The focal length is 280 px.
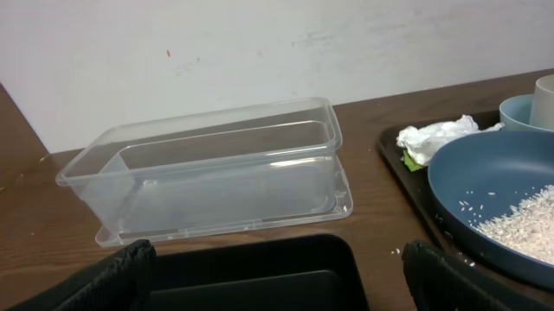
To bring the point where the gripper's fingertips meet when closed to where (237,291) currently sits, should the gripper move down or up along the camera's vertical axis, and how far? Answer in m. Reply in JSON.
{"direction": "down", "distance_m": 0.094}

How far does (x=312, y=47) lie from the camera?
0.548 metres

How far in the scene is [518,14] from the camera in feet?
1.758

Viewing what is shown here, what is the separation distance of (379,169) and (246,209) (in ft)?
0.637

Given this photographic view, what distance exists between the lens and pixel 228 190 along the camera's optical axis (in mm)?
315

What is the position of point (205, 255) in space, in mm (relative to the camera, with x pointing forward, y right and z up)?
(263, -69, -93)

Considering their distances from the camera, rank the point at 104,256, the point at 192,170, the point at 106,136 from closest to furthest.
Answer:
the point at 192,170 < the point at 104,256 < the point at 106,136

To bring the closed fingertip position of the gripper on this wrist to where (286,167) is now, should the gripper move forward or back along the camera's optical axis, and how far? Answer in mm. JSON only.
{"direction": "forward", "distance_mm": 194}

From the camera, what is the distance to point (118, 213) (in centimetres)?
33.6

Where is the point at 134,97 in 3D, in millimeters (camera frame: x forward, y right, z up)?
(582, -301, 123)

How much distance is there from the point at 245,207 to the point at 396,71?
0.443 metres

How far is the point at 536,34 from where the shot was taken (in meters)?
0.556

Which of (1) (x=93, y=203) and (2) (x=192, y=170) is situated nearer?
(2) (x=192, y=170)

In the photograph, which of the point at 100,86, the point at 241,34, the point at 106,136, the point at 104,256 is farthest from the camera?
the point at 100,86

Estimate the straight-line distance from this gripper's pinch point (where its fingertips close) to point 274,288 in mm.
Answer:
188

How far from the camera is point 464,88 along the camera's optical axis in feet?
1.869

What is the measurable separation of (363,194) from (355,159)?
0.082 metres

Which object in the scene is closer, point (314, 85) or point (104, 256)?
point (104, 256)

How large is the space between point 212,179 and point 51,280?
22.4cm

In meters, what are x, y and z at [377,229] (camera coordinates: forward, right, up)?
(0.304, 0.107, -0.080)

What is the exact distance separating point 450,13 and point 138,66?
611mm

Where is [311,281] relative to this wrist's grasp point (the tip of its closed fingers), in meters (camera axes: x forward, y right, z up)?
(0.165, 0.031, -0.083)

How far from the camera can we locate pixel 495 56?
573 millimetres

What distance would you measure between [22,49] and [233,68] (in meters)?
0.397

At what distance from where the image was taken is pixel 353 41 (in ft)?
1.791

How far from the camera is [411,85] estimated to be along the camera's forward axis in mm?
595
